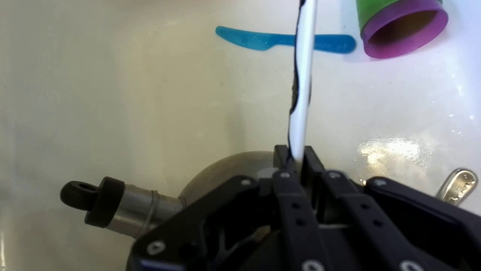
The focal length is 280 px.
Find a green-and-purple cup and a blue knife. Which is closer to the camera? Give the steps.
Green-and-purple cup: pixel (391, 17), depth ≈ 26.0 cm
Blue knife: pixel (270, 39), depth ≈ 35.1 cm
Depths: 26.0 < 35.1
Closer to the camera: green-and-purple cup
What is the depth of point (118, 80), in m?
0.36
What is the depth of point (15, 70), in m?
0.24
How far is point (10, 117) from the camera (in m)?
0.22
